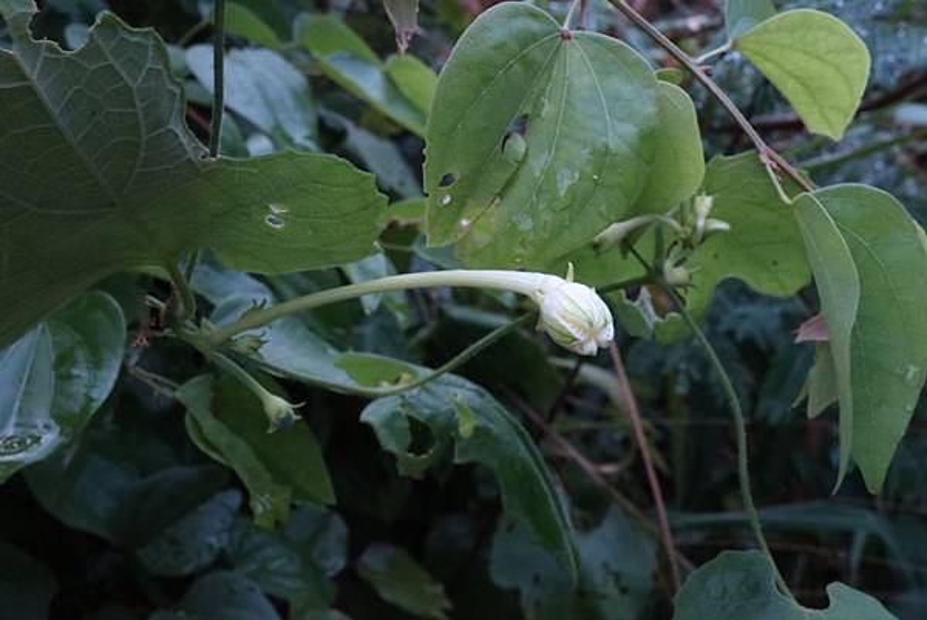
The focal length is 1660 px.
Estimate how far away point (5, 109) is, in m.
0.40
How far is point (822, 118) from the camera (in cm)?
53.7
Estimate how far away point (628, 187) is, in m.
0.48
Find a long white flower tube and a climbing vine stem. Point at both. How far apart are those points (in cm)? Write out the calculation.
Long white flower tube: at (546, 289), depth ~ 44.5 cm
Climbing vine stem: at (737, 427), depth ~ 51.7 cm
Difference in the image plane ~ 7.6 cm
Depth difference = 51.7 - 44.5 = 7.2 cm
Total distance = sqrt(difference in the image plane**2 + depth difference**2) = sqrt(7.6**2 + 7.2**2) = 10.5 cm
